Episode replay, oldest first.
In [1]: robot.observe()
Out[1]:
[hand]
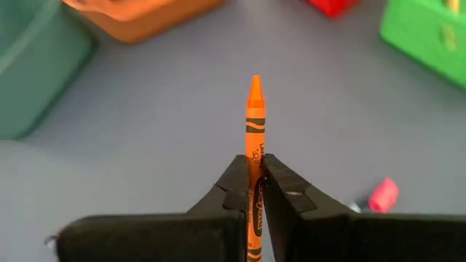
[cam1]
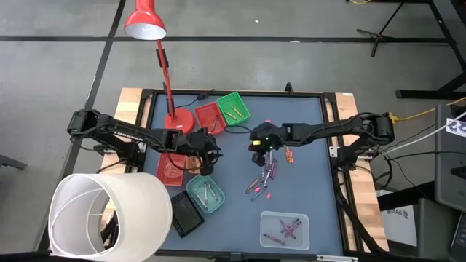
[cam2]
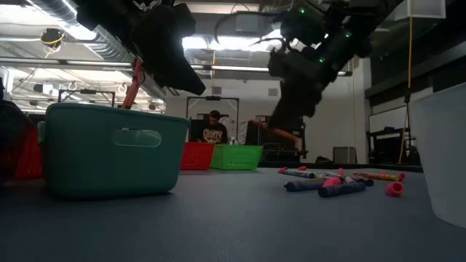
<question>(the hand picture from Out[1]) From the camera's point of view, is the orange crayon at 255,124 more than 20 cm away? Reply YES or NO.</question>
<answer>NO</answer>
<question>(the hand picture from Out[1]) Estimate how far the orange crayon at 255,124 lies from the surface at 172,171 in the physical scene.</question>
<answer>11.8 cm</answer>
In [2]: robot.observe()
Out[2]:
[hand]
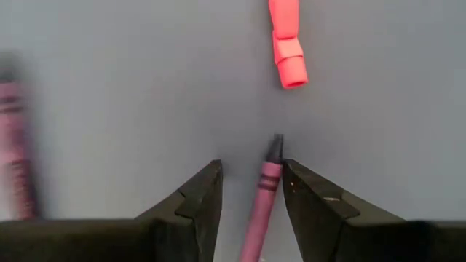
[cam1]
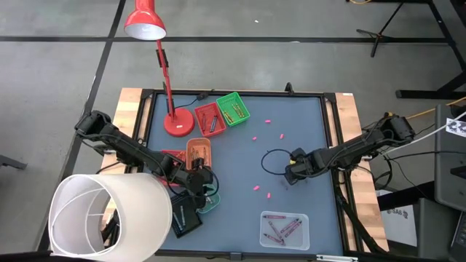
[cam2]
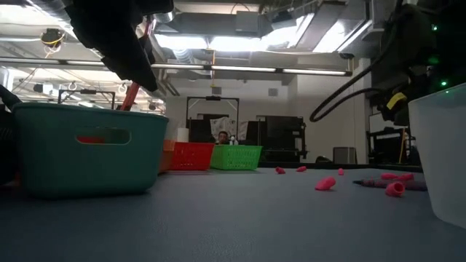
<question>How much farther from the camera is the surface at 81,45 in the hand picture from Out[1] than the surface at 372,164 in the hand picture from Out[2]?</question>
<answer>12.2 cm</answer>
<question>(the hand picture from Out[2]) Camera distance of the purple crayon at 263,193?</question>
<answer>10.5 cm</answer>
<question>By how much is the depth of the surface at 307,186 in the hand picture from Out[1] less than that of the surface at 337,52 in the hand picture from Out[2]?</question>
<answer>2.5 cm</answer>
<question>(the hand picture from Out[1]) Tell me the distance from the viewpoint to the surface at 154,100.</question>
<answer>22.0 cm</answer>
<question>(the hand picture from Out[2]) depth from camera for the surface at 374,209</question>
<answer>6.1 cm</answer>
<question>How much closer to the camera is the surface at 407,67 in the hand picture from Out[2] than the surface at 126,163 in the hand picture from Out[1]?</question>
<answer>10.4 cm</answer>
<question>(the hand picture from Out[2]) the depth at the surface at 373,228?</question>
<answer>4.9 cm</answer>
